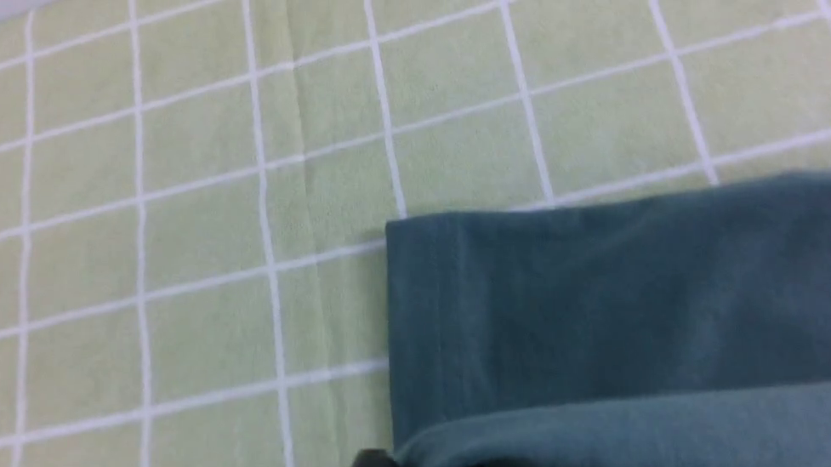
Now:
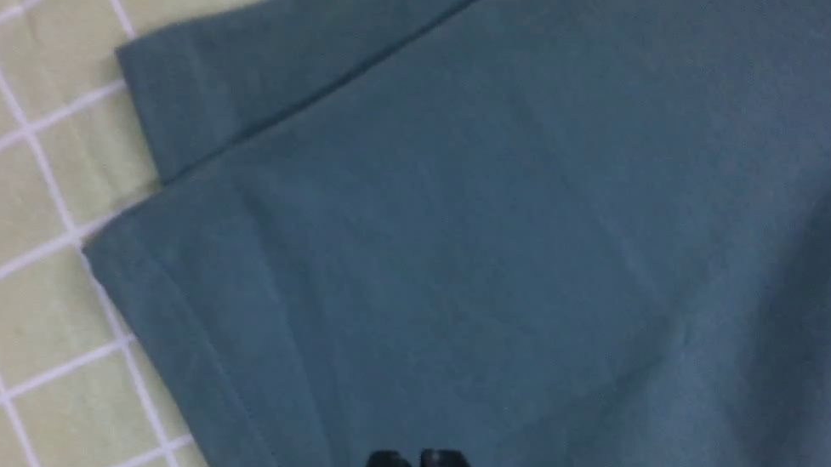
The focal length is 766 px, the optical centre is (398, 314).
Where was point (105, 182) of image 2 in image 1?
[331, 336]
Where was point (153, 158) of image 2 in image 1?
[388, 332]
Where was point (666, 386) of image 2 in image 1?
out of view
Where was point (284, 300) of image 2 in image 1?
out of view
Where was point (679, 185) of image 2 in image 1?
out of view
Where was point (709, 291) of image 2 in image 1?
out of view
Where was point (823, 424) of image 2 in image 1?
out of view
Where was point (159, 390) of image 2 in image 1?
out of view
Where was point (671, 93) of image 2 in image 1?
out of view
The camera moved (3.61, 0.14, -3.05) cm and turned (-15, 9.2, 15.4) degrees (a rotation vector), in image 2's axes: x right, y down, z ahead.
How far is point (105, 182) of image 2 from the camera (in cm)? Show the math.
In image 1: (331, 336)
Lens distortion: small
Corrected for the turn = (331, 336) rotated by (15, -9.2, -15.4) degrees = (183, 167)
Shift in x = 183 − 105 = 78 px
Pixels from centre = 183 − 398 = -215 px
Depth = (focal length × move right − pixels from centre × move ahead) ÷ shift = (766 × 3.61 − (-215) × (-3.05)) ÷ 78 = (2765.26 − 655.75) ÷ 78 = 2109.51 ÷ 78 = 27.0 cm
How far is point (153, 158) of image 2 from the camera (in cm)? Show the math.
In image 1: (388, 332)
Lens distortion: small
Corrected for the turn = (388, 332) rotated by (15, -9.2, -15.4) degrees = (240, 148)
Shift in x = 240 − 153 = 87 px
Pixels from centre = 240 − 398 = -158 px
Depth = (focal length × move right − pixels from centre × move ahead) ÷ shift = (766 × 3.61 − (-158) × (-3.05)) ÷ 87 = (2765.26 − 481.9) ÷ 87 = 2283.36 ÷ 87 = 26.2 cm
